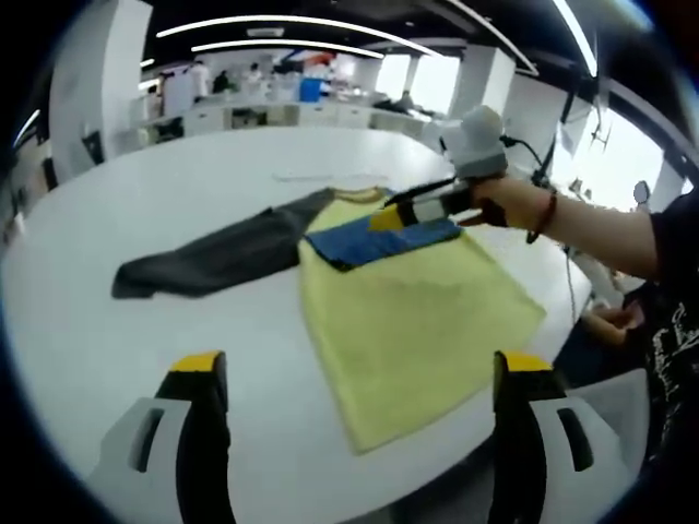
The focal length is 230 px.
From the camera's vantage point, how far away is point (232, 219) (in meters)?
0.34

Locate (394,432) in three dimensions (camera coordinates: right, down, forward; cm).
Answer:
(3.3, 15.7, 16.4)

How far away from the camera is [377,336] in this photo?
0.790 ft

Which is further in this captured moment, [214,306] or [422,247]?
[422,247]

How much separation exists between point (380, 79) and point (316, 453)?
21.880 feet

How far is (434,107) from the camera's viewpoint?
4.20 meters

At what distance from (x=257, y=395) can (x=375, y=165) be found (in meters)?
0.64

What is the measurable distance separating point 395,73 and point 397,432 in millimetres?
6432

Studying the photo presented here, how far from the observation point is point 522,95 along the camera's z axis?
283.9cm

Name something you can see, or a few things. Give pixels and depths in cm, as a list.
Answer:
- blue sleeve [378,243]: 35.6 cm
- dark grey sleeve [208,259]: 26.8 cm
- garment [422,317]: 27.0 cm

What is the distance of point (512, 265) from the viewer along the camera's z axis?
0.40 meters

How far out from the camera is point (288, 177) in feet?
1.61

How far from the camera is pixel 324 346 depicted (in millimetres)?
222

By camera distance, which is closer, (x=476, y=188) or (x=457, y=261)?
(x=476, y=188)

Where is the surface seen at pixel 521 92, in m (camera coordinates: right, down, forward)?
(3.235, -3.294, 2.825)

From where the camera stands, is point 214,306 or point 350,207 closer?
point 214,306

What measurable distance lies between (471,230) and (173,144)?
1085 millimetres

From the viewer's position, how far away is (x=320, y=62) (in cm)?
414.4
